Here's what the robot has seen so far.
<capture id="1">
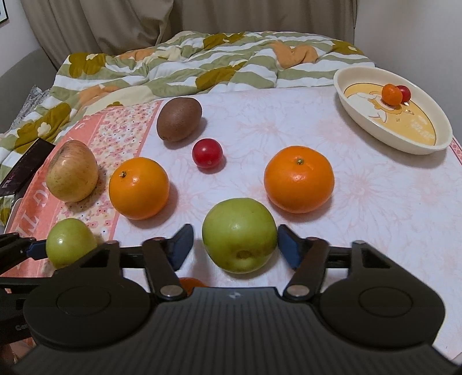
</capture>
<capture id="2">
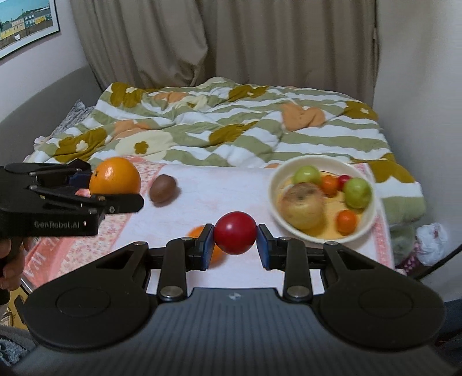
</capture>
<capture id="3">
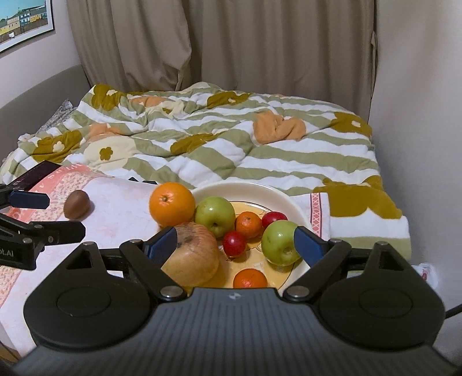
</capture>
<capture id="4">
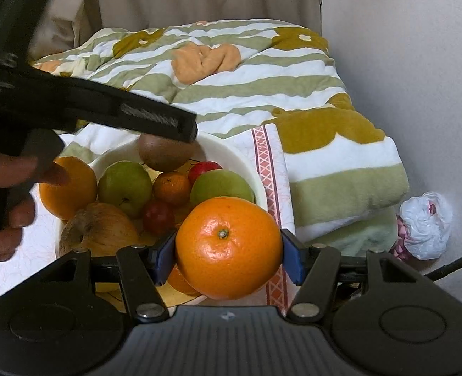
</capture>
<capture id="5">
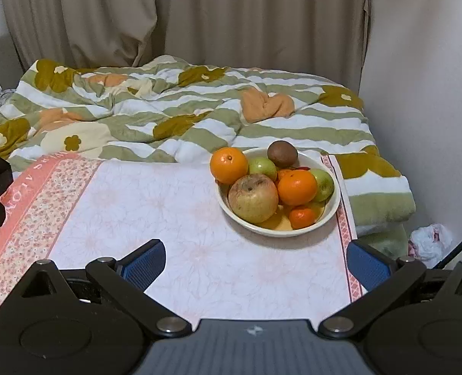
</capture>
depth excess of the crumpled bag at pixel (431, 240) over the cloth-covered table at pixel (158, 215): 23.5 centimetres.
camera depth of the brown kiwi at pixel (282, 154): 47.0 centimetres.
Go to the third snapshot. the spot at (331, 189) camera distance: 49.0 centimetres.
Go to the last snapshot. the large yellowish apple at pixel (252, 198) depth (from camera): 38.5 centimetres.
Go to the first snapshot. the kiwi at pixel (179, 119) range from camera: 23.3 centimetres.
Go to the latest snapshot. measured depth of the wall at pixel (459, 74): 57.0 centimetres.
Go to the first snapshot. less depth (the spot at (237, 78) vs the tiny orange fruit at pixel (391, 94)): The tiny orange fruit at pixel (391, 94).
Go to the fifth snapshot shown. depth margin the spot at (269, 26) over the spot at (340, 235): 91.3 centimetres.
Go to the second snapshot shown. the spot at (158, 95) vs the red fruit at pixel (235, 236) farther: The spot at (158, 95).
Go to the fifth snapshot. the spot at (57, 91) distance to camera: 105.1 centimetres.
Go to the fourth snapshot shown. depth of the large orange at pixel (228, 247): 10.8 centimetres.
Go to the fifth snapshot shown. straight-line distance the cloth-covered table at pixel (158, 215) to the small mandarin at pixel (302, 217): 22.3 centimetres.
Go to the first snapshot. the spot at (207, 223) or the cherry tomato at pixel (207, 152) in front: The spot at (207, 223).
